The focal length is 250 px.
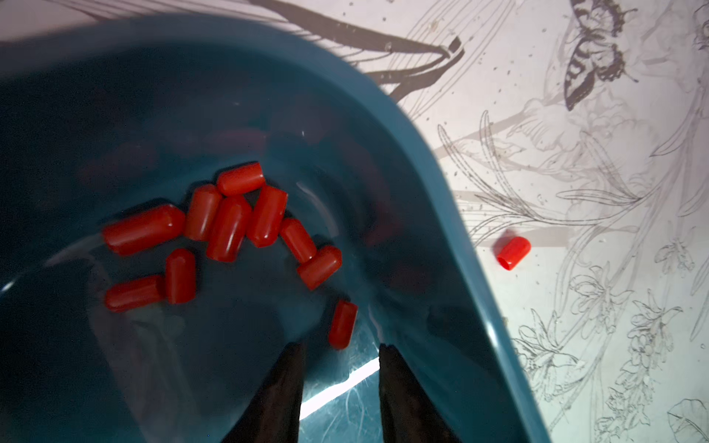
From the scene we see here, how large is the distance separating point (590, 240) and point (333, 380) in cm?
16.8

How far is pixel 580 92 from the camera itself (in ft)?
0.490

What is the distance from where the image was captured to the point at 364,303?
0.112m

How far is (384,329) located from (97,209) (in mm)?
119

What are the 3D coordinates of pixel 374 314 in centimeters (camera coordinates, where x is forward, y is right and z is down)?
(11.1, 1.5, 4.0)

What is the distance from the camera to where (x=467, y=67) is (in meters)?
0.131

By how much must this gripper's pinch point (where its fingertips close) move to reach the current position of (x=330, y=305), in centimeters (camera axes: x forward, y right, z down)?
(1.4, -0.5, -1.5)

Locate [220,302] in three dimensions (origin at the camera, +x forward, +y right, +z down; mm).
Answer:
(99, -48, 31)

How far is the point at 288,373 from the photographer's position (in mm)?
75

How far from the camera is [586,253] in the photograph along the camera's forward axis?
0.149m

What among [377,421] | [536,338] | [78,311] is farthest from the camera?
[536,338]

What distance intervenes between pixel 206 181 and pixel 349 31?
9.1 cm

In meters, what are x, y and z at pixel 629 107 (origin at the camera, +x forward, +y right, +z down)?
(0.159, 0.184, -0.066)

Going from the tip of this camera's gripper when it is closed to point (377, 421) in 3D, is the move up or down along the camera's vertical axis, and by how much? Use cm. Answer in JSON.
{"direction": "down", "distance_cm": 3.7}

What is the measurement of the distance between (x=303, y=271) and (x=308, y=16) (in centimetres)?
10.6

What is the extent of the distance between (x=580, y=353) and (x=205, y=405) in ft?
0.657

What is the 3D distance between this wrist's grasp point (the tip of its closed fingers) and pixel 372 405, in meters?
0.037

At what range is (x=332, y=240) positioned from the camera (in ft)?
0.361

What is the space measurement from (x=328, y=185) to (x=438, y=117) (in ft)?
0.227

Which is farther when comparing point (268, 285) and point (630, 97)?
point (630, 97)

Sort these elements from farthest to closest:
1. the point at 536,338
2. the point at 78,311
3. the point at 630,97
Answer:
the point at 630,97, the point at 536,338, the point at 78,311

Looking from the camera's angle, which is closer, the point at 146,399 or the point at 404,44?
the point at 146,399

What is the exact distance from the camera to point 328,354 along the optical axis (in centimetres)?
10.9

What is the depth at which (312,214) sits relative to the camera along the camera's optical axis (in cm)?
10.8

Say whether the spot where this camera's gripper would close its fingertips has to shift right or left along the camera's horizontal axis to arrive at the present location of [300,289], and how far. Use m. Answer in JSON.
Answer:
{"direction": "left", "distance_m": 0.018}

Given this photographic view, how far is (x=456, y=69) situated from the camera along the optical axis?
0.424 ft
